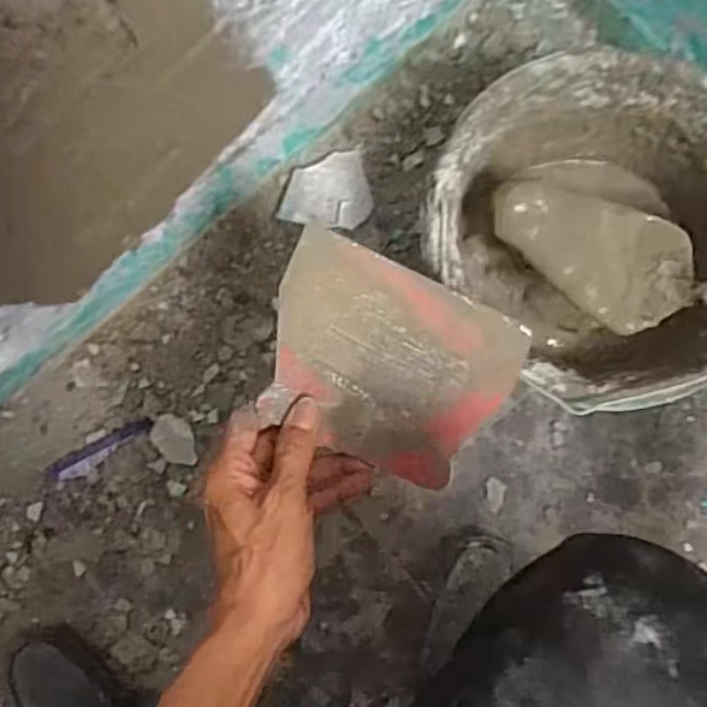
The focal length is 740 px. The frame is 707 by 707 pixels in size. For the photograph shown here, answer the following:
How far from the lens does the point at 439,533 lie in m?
0.713

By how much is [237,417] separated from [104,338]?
0.341 metres

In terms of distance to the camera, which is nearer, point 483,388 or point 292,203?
point 483,388

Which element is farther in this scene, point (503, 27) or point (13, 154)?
point (503, 27)

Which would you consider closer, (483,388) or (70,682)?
(483,388)

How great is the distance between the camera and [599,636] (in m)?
0.243

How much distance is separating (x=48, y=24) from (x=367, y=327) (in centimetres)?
25.6

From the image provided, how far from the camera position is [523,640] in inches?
10.04

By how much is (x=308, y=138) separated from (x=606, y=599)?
60.3cm

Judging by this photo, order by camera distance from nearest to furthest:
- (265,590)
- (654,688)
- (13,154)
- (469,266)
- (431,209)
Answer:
(654,688) → (265,590) → (13,154) → (431,209) → (469,266)

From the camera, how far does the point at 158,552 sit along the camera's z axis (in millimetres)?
720

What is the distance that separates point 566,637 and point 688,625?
4.2 cm

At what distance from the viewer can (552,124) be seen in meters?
0.650

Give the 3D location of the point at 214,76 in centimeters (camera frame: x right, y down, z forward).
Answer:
(-10.4, -20.6, 56.6)

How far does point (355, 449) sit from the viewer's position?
1.605 ft

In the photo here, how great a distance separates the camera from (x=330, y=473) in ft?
1.610

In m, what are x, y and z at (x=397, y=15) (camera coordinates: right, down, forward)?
(0.039, -0.304, 0.696)

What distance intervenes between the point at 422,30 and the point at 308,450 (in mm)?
481

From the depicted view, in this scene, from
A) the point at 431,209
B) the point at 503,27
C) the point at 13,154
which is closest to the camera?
the point at 13,154

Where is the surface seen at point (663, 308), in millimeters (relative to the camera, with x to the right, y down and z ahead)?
(225, -32, 552)

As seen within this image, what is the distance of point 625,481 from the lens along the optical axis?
2.339 feet

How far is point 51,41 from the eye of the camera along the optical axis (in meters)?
0.431

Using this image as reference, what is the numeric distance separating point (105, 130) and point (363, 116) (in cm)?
32.5
